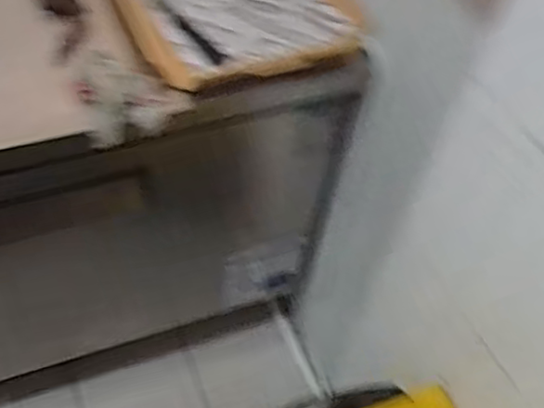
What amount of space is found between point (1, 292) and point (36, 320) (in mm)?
109

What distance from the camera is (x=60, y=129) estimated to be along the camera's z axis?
0.82 meters

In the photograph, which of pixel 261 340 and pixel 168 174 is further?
pixel 261 340

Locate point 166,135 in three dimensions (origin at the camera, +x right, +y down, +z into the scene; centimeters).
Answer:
(-14.0, -9.1, 91.4)

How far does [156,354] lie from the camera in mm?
1449

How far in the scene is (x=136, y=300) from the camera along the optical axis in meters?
1.24

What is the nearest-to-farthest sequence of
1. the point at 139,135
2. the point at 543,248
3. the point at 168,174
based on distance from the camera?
the point at 543,248, the point at 139,135, the point at 168,174

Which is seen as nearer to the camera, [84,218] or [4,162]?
[4,162]

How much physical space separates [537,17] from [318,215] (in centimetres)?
60.6

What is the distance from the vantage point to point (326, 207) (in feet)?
4.02

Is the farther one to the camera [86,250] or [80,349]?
[80,349]

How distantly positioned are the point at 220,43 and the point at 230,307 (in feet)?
1.92

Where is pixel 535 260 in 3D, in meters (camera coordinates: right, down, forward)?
(0.300, 0.065, 0.828)

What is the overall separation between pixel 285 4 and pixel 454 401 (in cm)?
62.9

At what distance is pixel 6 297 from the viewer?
1.07m

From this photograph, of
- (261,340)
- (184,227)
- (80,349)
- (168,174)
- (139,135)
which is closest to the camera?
(139,135)

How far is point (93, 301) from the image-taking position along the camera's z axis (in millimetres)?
1175

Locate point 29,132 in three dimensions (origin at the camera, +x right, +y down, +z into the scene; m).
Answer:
(-0.291, -0.086, 0.810)

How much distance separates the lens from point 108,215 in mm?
1012

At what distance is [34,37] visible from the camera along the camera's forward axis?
3.063ft

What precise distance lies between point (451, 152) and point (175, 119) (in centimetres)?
34.7

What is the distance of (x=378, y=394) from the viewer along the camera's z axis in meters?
1.06

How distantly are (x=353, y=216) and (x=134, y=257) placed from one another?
367 millimetres
